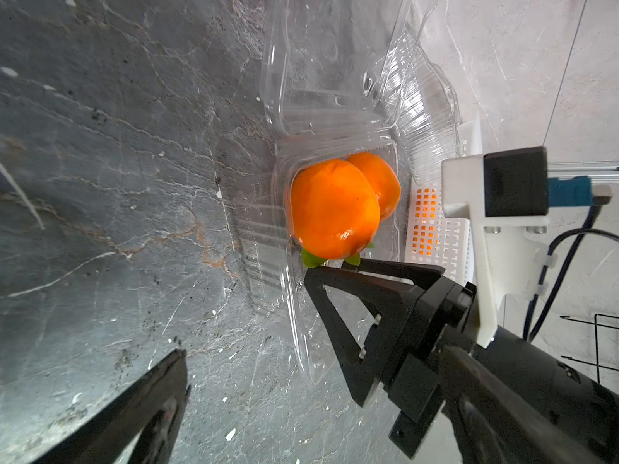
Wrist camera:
> Is the orange located at x=334, y=198 further left than the gripper is?
1. No
2. Yes
1
> How far should the end effector advance along its axis to be level with the orange located at x=334, y=198?
1. 91 mm
2. 196 mm
3. 419 mm
1
> Operator question: how far should I jog the arm left/right and up/down to center on the container located at x=321, y=63?
1. right: 5 mm and up: 102 mm
2. right: 5 mm and down: 102 mm
1
